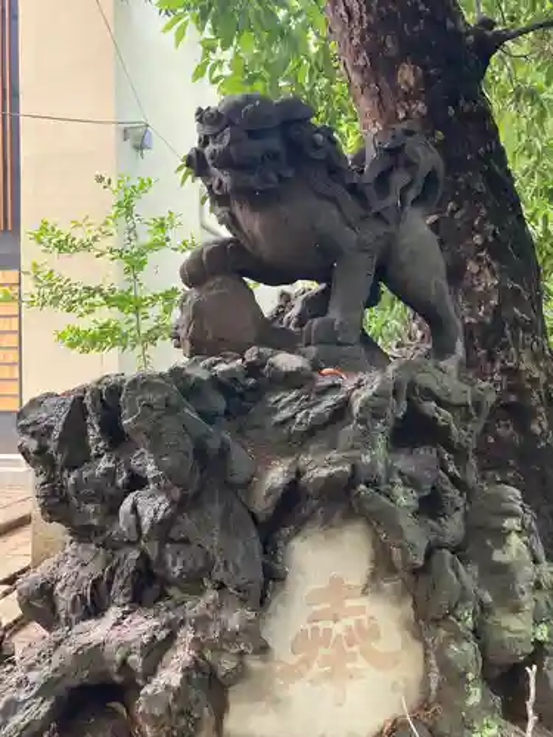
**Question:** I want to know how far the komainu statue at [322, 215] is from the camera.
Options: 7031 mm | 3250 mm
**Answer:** 3250 mm

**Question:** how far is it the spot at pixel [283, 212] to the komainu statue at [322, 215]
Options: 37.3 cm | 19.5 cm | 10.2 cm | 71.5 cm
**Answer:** 10.2 cm

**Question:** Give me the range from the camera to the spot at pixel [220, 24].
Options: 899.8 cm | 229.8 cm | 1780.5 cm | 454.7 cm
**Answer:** 454.7 cm

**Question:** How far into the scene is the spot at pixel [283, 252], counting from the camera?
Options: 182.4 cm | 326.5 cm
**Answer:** 326.5 cm

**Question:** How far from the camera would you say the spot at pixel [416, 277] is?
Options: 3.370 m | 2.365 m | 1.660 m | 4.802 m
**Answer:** 3.370 m

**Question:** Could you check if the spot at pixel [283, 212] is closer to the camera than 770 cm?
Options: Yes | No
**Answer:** Yes

